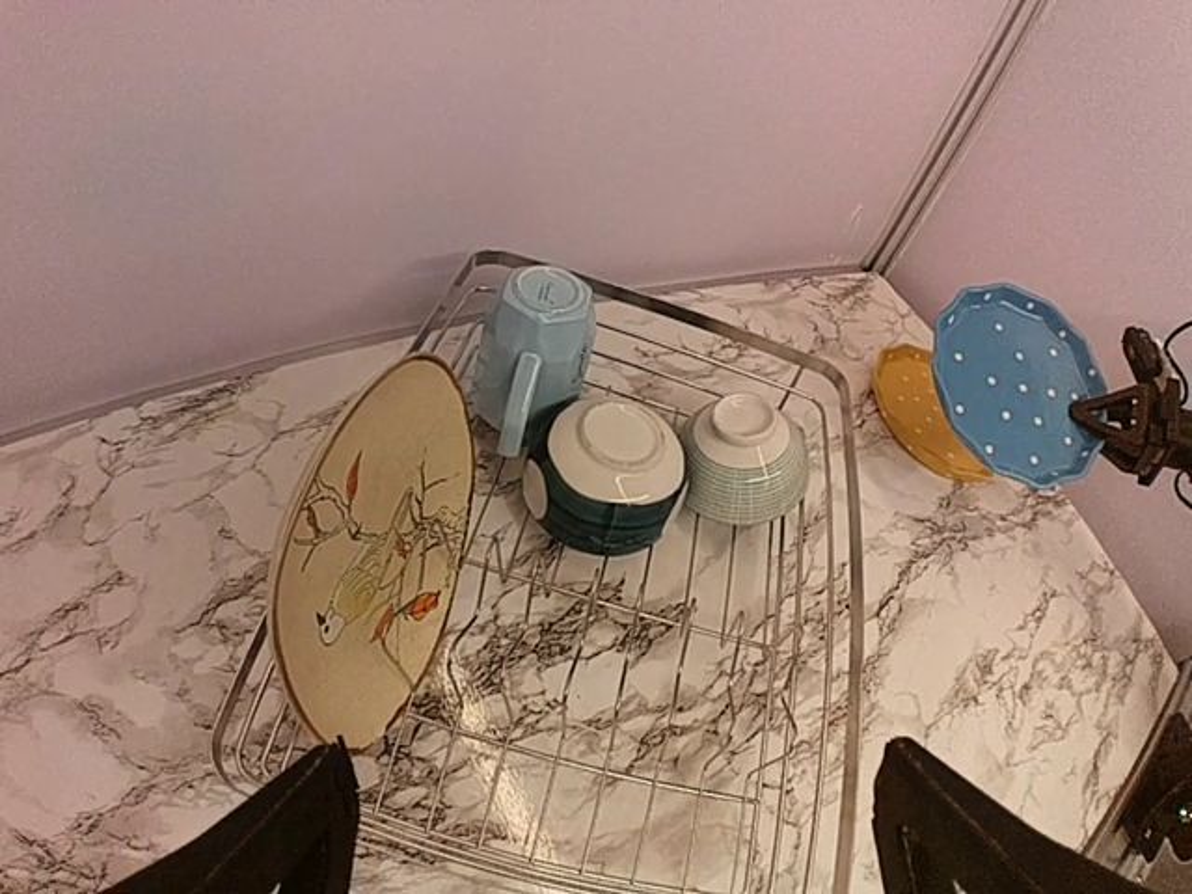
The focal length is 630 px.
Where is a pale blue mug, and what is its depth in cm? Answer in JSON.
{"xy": [541, 325], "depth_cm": 38.9}
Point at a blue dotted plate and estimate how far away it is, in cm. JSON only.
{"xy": [1012, 367], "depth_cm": 49.7}
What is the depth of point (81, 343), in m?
0.38
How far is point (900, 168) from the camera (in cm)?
71.0
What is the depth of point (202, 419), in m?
0.43
